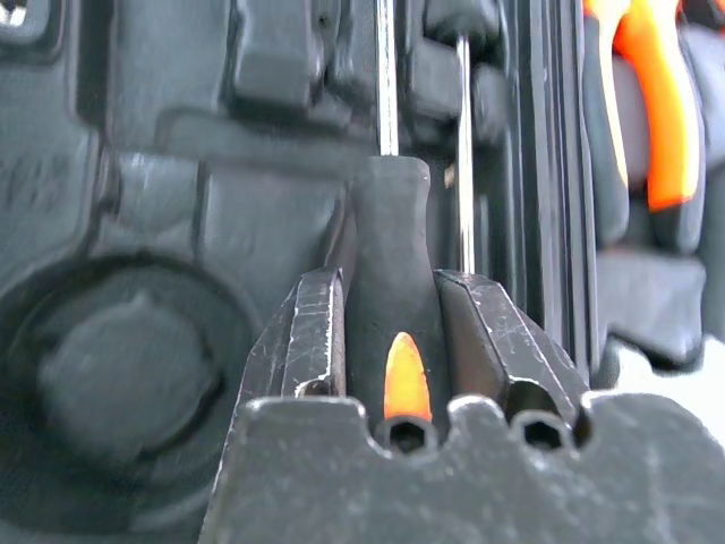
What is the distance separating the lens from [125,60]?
107 millimetres

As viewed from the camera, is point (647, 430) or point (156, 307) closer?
point (647, 430)

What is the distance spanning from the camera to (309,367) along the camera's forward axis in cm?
6.3

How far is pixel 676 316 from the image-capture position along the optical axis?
14.5 centimetres

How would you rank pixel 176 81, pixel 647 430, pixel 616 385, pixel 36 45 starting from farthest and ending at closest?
pixel 616 385, pixel 176 81, pixel 36 45, pixel 647 430

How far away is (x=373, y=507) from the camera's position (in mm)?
45

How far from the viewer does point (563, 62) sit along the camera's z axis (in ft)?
0.453

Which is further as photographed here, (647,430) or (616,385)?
(616,385)

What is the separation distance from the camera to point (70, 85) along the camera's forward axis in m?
0.094

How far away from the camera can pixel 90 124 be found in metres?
0.096

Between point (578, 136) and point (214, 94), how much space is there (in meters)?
0.106

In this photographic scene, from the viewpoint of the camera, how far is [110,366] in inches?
3.58

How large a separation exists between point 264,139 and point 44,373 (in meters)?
0.071

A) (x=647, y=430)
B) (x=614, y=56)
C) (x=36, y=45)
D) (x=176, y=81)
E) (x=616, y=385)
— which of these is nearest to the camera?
(x=647, y=430)

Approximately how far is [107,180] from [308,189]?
4.4 cm

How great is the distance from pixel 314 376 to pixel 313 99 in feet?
0.269

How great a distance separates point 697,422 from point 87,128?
118 millimetres

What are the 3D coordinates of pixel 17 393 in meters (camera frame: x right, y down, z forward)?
(-0.067, 0.024, 0.085)

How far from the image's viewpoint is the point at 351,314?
0.097 meters

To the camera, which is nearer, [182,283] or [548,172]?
[182,283]

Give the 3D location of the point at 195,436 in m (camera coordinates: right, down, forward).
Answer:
(-0.035, 0.035, 0.093)

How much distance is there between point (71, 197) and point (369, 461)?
0.081 meters

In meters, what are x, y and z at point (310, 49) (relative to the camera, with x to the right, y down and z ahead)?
(-0.013, -0.057, 0.115)
